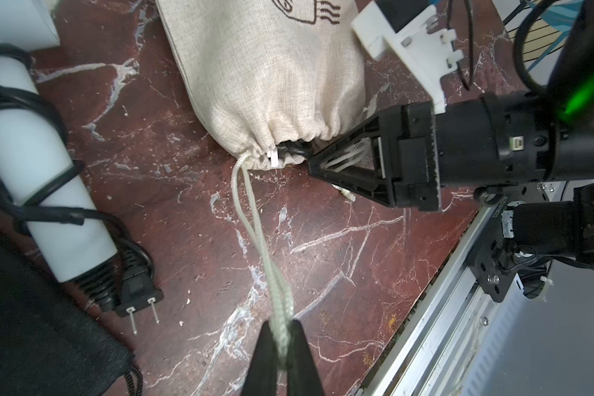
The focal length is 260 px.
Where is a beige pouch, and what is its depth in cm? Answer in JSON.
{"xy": [257, 12], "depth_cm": 16.5}
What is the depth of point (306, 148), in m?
0.217
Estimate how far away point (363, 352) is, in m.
0.259
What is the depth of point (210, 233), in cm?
21.5
